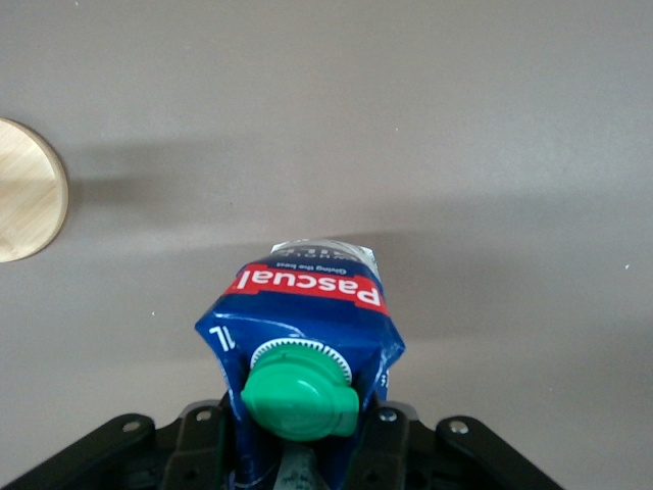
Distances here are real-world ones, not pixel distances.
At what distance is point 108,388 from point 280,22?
366 millimetres

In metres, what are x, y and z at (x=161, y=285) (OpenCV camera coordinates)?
(-0.153, 0.033, 0.360)

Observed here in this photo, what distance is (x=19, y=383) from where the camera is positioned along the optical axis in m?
0.366

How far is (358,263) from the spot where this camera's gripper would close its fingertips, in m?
0.061

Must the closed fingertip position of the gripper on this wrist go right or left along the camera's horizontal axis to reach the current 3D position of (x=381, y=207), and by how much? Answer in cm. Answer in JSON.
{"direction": "right", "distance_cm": 5.7}

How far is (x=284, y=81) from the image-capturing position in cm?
34.2

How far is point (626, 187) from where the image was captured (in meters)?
0.365

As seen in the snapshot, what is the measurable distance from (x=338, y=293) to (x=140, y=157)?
29.1 cm

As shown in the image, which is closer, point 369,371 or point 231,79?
point 369,371

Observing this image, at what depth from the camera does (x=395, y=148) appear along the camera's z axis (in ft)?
1.156

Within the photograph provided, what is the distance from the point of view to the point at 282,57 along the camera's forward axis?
339 millimetres

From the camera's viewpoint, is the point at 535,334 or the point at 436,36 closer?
the point at 436,36

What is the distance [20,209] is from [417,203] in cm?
34.6

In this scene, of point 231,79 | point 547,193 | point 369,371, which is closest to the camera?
point 369,371

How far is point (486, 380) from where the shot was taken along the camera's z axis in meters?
0.383

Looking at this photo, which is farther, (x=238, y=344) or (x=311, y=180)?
(x=311, y=180)

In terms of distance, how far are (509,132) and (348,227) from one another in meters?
0.169

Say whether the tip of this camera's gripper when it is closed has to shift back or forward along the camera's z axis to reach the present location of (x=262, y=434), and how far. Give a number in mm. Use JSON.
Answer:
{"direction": "back", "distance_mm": 44}

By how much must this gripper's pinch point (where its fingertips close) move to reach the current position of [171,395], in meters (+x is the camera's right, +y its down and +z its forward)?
(-0.139, 0.076, 0.209)

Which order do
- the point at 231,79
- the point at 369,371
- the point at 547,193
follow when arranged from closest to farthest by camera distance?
the point at 369,371
the point at 231,79
the point at 547,193

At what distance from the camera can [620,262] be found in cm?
37.3

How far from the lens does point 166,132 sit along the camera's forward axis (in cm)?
34.3

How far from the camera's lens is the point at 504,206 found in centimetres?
36.2

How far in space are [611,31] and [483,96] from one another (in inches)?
4.97

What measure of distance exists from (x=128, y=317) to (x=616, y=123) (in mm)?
482

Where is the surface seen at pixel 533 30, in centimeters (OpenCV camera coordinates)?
(17.9, -19.3, 34.5)

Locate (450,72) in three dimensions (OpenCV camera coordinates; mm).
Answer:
(106, -155, 346)
